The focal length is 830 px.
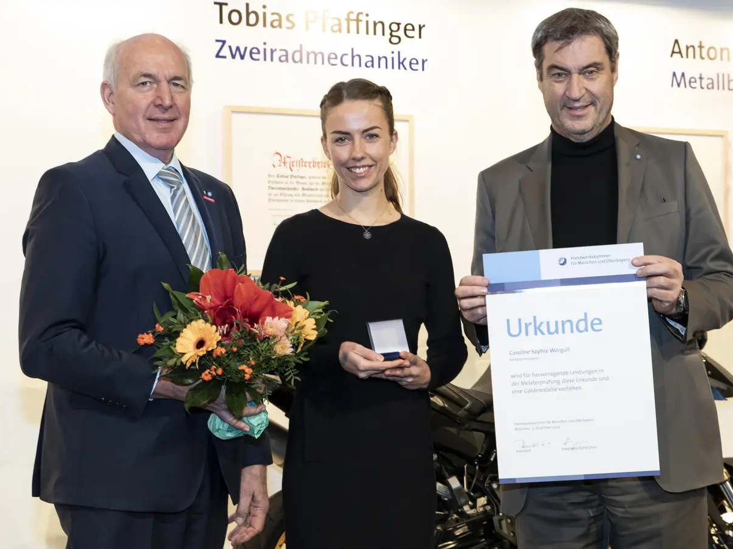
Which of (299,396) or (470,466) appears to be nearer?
(299,396)

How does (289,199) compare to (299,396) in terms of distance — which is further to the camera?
(289,199)

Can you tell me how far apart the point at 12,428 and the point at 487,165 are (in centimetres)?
273

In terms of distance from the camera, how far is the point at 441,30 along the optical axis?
449 centimetres

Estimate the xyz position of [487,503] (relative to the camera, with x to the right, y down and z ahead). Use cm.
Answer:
(52, 99, 359)

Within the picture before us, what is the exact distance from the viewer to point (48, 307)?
1913 mm

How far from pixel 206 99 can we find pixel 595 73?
7.65ft

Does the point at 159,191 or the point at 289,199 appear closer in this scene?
the point at 159,191

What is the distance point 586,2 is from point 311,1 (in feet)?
5.31

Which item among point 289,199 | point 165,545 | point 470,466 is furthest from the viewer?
point 289,199

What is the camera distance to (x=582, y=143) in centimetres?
239

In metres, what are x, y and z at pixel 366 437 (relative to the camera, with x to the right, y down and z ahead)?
(0.00, 0.47, 2.41)

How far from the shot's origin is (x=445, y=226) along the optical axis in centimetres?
448

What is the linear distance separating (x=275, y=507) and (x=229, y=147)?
5.71 feet

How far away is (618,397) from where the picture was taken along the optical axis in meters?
2.12

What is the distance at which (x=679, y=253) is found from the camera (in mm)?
2268

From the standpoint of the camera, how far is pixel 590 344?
2.14m

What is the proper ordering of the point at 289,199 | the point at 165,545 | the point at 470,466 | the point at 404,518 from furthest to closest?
the point at 289,199, the point at 470,466, the point at 404,518, the point at 165,545

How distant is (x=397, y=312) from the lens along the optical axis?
2.46 metres

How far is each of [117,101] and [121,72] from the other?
0.25 feet

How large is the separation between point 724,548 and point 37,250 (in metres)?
2.99

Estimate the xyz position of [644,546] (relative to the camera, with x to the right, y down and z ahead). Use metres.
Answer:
(0.73, 0.71, 2.18)

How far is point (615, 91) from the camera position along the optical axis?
15.8ft
